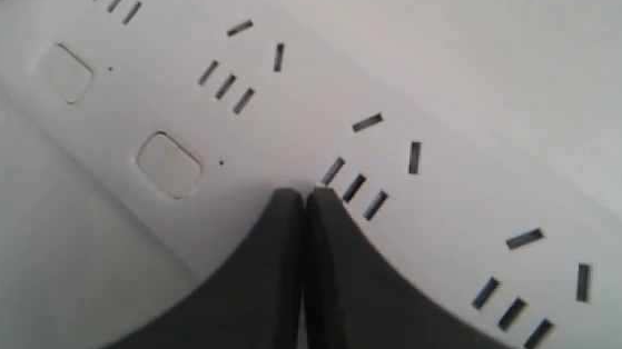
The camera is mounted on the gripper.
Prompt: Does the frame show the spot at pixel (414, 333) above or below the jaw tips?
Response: The spot at pixel (414, 333) appears below the jaw tips in the frame.

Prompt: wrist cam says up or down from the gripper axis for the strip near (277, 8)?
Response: In image space, the end effector points at the strip near (277, 8) after moving up.

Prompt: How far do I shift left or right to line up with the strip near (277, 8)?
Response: Seen from the wrist camera, the strip near (277, 8) is offset from the fingertips by 0.006 m left.

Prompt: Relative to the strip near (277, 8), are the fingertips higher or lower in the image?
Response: In the image, the fingertips appear lower than the strip near (277, 8).

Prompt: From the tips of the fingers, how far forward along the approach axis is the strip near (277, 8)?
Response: Depth-wise, along the approach, the strip near (277, 8) lies in front of the fingers by 0.038 m.

